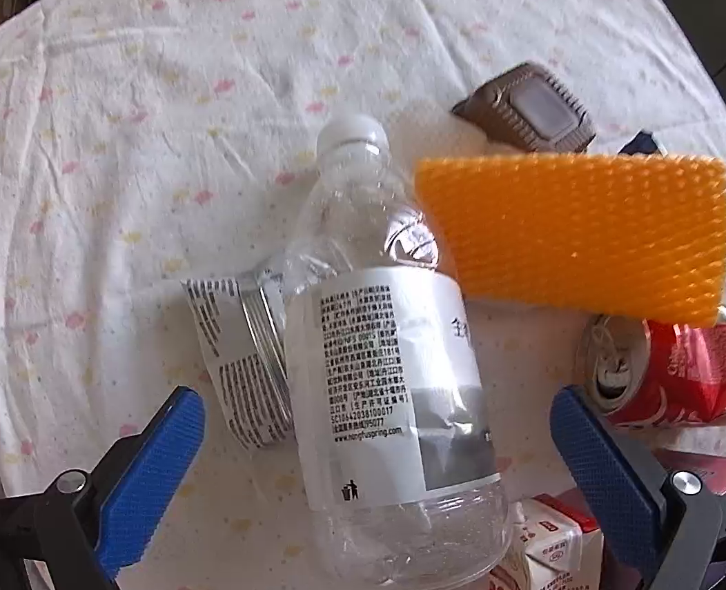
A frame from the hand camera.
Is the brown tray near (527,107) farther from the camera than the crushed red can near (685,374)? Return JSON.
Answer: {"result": true}
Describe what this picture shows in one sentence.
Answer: A gripper with blue pads reaches over a clear plastic bottle lying on a spotted white cloth, with a red can, an orange textured block, a small carton and other packaging around it.
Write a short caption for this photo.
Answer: Gripper over assorted packaging on a tablecloth
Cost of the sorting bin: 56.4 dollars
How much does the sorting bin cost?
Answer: 56.4 dollars
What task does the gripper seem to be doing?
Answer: Picking up a plastic bottle
